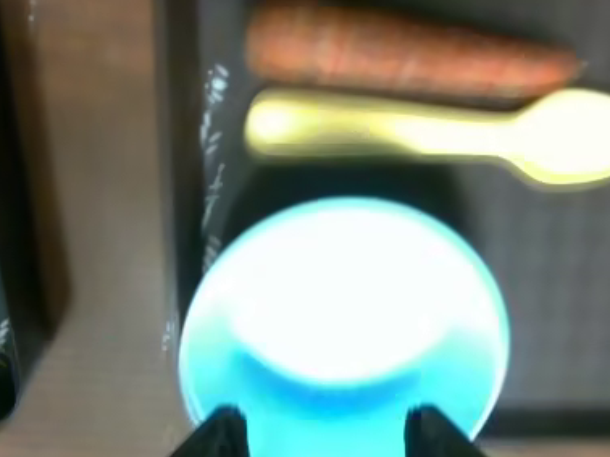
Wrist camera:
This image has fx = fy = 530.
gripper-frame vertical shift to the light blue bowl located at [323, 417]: Down 4 inches
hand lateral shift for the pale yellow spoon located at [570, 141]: Right 4 inches
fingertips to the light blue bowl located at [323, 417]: 6 inches
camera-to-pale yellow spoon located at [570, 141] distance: 8 inches
